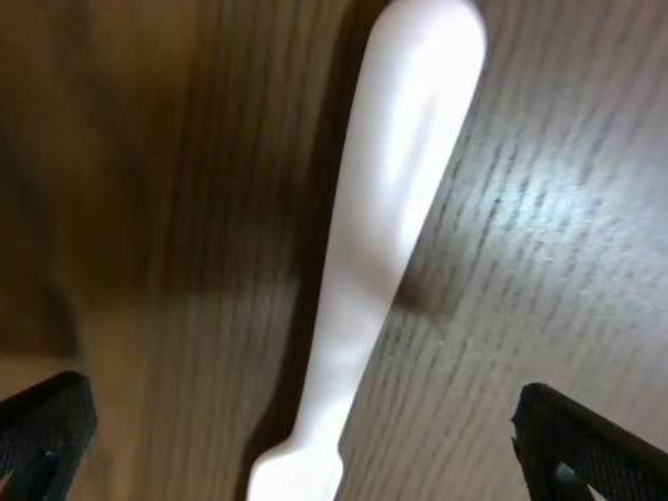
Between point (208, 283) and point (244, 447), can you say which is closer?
point (208, 283)

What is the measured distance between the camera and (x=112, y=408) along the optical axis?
11.2 cm

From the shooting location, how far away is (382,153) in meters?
0.089

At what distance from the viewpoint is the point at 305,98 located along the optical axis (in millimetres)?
88

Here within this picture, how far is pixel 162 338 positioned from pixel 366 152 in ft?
0.212

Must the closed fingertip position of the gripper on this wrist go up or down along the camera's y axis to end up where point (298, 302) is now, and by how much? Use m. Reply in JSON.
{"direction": "up", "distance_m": 0.022}

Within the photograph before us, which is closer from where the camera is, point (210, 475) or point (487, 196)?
point (487, 196)

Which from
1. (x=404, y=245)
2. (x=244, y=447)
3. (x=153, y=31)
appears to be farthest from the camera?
(x=244, y=447)

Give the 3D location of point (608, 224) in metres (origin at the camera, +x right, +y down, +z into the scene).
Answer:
(0.066, -0.006, 0.112)

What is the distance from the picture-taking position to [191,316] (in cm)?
10.4

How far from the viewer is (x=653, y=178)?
0.109 metres

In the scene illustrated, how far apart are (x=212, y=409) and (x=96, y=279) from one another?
4.6cm

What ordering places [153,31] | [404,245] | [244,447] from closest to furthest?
[153,31] → [404,245] → [244,447]

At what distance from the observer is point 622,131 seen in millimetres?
103

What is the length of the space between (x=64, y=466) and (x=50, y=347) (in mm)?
30

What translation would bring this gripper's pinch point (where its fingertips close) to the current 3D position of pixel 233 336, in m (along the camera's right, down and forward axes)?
(-0.017, -0.014, 0.014)

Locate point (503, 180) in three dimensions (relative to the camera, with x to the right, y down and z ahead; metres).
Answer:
(0.037, -0.016, 0.103)

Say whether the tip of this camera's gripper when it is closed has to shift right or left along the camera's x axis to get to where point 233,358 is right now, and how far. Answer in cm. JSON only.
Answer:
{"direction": "left", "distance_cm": 1.8}

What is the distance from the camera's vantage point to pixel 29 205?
0.288ft

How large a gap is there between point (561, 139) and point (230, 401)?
0.330 feet

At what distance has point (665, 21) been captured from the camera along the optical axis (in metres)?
0.094

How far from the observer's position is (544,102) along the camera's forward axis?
97 millimetres

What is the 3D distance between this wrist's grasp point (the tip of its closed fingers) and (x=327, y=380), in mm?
17

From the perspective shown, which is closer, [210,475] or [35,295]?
[35,295]

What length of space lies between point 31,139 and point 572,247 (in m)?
0.122

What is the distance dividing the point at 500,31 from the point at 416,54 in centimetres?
2.0

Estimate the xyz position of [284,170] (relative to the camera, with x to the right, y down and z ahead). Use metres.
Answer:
(-0.010, -0.017, 0.094)
